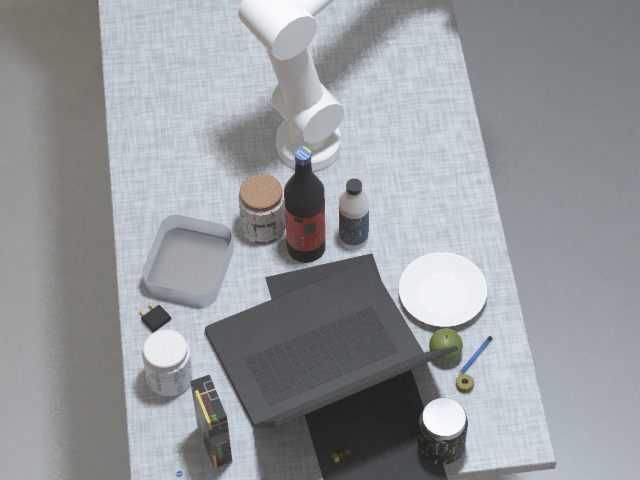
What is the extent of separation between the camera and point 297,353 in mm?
3137

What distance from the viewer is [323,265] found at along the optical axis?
3.262 meters

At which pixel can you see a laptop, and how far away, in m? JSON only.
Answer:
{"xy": [316, 346], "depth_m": 3.145}

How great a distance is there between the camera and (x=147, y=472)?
3017 millimetres

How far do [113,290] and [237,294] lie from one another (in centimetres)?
98.6

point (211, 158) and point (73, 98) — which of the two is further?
point (73, 98)

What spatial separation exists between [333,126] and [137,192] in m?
0.415

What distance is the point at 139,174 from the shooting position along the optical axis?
3.393 m

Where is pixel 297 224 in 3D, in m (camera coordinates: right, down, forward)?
(-0.042, -0.029, 3.164)

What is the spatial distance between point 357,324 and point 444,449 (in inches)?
13.01

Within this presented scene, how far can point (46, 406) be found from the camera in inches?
156.25

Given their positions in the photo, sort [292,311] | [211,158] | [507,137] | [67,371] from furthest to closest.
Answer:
[507,137]
[67,371]
[211,158]
[292,311]

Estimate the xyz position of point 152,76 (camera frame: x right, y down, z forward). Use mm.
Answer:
(-352, -344, 3538)

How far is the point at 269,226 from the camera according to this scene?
10.634 ft

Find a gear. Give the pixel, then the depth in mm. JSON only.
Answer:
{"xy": [464, 380], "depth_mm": 3107}

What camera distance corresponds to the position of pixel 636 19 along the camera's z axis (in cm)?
462.8

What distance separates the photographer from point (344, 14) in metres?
3.629

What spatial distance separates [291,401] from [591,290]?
4.217ft

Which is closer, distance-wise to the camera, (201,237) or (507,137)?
(201,237)
